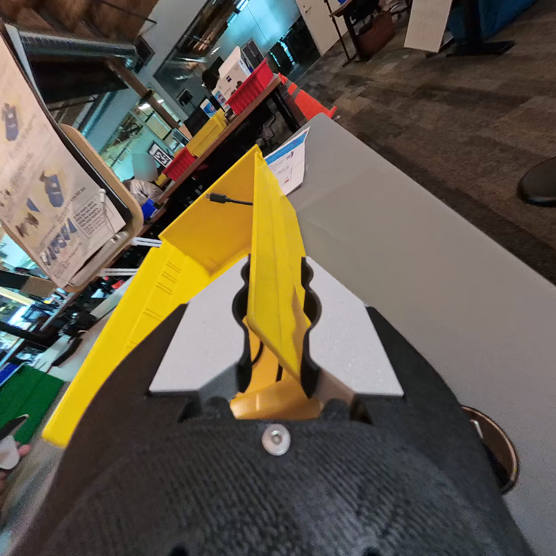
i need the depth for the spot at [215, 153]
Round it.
approx. 1.74 m
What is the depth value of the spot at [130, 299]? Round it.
approx. 0.27 m
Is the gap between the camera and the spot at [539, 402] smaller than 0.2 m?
yes
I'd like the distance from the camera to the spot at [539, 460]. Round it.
approx. 0.09 m
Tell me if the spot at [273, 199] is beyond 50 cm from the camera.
no
